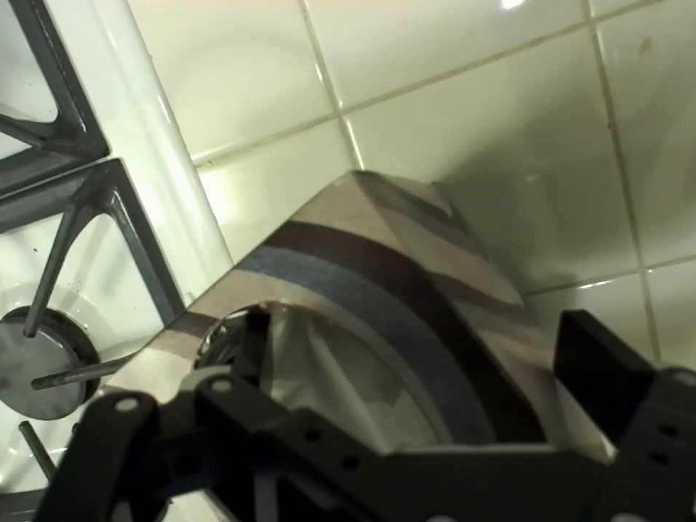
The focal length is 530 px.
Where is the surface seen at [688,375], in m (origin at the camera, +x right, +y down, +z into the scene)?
(0.074, 0.025, 0.121)

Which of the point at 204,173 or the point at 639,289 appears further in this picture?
the point at 204,173

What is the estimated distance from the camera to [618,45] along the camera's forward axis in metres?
0.226

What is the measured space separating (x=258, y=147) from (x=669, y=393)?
20.7 centimetres

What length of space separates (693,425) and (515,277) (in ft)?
0.557

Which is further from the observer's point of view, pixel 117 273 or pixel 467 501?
pixel 117 273

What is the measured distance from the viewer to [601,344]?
13.9 centimetres

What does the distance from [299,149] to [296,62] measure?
0.132ft

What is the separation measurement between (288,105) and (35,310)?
0.194 metres

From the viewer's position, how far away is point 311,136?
26.0 cm

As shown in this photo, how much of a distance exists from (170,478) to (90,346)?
288 millimetres

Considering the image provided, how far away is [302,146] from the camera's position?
26.2cm

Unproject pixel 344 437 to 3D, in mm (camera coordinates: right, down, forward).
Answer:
(-1, 30, 91)

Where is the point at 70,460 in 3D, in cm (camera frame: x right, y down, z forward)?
(-4.8, 3.4, 8.9)

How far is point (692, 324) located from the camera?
0.256m

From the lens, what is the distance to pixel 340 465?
0.084 metres

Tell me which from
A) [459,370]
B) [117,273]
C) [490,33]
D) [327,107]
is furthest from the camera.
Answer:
[117,273]

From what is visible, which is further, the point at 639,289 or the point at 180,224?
the point at 180,224

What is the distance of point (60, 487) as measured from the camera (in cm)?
8.3

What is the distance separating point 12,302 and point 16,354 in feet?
0.125

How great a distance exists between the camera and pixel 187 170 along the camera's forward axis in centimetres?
28.5

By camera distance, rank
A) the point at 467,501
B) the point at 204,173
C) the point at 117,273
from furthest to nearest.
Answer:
the point at 117,273 → the point at 204,173 → the point at 467,501

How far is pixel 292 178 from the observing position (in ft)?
0.881
